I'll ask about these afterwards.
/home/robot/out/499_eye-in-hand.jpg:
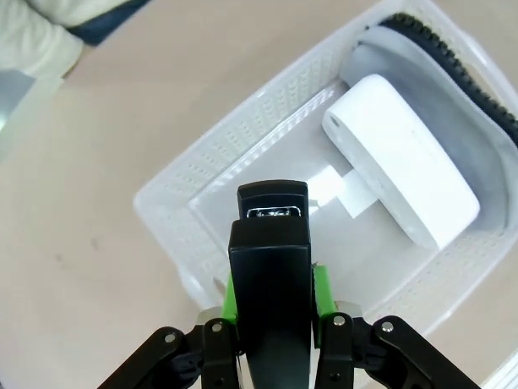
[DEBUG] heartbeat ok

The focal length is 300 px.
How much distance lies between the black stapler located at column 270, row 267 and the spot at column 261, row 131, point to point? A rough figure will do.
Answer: 17 centimeters
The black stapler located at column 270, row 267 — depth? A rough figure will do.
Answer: 11 centimeters
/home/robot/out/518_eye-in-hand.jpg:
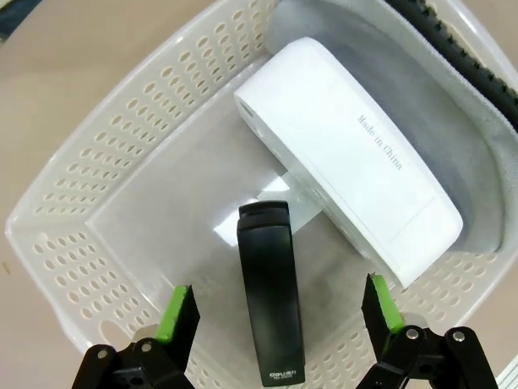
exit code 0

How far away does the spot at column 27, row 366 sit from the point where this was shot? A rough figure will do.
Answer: 21 centimeters
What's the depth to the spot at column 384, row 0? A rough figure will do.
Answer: 10 centimeters
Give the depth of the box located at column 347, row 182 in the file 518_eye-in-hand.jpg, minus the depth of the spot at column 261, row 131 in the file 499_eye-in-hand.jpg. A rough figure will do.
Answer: -12 centimeters
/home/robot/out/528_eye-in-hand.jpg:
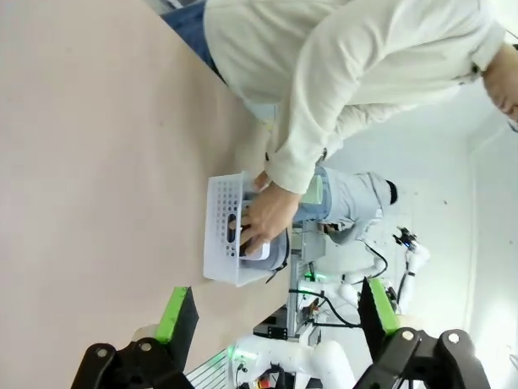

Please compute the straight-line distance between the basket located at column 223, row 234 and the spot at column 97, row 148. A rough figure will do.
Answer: 30 centimeters
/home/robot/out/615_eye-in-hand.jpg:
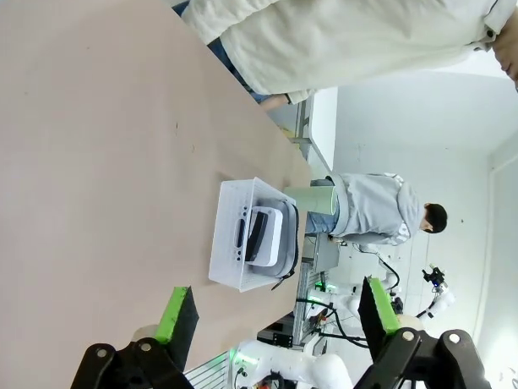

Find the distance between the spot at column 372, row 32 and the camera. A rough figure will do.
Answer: 53 centimeters
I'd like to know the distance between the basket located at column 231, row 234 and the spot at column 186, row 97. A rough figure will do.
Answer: 26 centimeters
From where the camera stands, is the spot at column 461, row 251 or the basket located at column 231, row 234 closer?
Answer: the basket located at column 231, row 234
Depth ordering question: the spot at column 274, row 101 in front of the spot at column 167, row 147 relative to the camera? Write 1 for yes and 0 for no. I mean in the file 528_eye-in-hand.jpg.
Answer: 0
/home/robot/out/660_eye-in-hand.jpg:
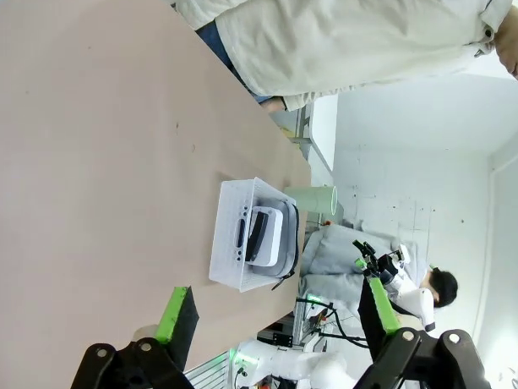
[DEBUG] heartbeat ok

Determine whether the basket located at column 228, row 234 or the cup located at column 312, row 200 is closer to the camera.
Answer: the basket
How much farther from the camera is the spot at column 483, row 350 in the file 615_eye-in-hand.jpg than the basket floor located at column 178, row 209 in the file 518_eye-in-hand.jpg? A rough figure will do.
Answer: 215 centimeters
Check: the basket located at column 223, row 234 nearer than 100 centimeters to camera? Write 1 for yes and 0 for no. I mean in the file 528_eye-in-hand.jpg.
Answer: 1
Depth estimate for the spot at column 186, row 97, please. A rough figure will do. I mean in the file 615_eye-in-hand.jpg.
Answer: 47 centimeters
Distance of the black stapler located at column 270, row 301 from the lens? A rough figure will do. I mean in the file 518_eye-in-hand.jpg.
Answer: 16 centimeters
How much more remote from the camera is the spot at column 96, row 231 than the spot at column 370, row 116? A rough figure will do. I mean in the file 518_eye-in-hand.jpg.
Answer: 7 centimeters
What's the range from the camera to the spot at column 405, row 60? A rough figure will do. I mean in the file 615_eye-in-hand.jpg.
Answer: 59 centimeters
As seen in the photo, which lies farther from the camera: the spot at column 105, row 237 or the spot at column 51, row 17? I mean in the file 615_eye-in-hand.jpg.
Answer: the spot at column 105, row 237
